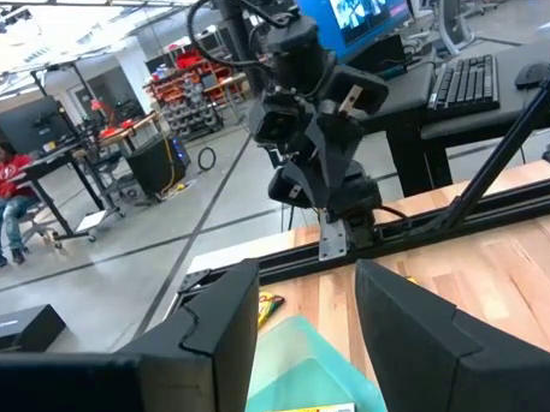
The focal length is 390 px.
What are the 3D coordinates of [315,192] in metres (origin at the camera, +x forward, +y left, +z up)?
(0.422, -0.044, 0.014)

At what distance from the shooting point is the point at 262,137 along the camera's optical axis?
45.1 centimetres

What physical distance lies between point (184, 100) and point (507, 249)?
560.0cm

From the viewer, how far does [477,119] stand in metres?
0.857

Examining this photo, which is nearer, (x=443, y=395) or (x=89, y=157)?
(x=443, y=395)

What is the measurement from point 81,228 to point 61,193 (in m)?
1.473

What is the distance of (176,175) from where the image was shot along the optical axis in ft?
15.246

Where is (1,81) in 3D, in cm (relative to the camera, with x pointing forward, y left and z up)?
(494.2, 352.1, 161.4)

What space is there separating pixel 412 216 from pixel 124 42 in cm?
568.4

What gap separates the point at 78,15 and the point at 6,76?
1225 mm

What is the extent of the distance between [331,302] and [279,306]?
0.092 m

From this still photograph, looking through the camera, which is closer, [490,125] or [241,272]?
[241,272]

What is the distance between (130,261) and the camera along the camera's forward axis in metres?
3.207

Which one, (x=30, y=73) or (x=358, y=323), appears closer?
(x=358, y=323)

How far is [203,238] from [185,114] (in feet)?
10.463

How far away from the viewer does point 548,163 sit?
70.3cm

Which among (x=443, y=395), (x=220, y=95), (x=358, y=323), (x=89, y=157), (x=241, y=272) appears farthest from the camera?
(x=220, y=95)

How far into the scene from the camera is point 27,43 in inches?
192.51

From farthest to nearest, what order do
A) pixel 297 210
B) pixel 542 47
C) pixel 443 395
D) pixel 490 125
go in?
1. pixel 297 210
2. pixel 542 47
3. pixel 490 125
4. pixel 443 395

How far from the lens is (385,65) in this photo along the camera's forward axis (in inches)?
45.06

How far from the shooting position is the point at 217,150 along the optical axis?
17.278ft

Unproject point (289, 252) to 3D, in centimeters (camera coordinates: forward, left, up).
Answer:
(74.9, -2.8, -9.0)

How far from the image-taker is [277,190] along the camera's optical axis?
0.493 meters
